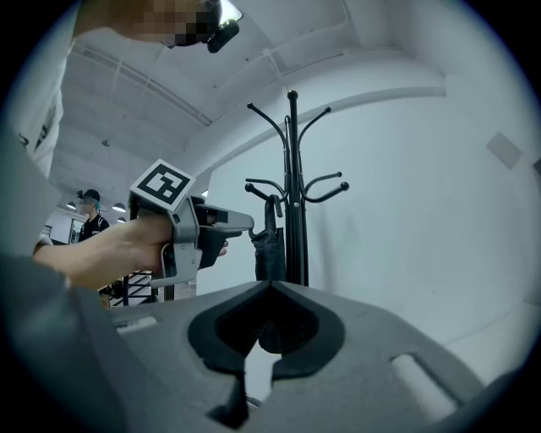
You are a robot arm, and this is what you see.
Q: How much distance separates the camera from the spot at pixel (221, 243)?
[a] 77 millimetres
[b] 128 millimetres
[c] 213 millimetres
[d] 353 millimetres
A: c
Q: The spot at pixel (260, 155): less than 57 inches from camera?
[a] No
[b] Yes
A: b
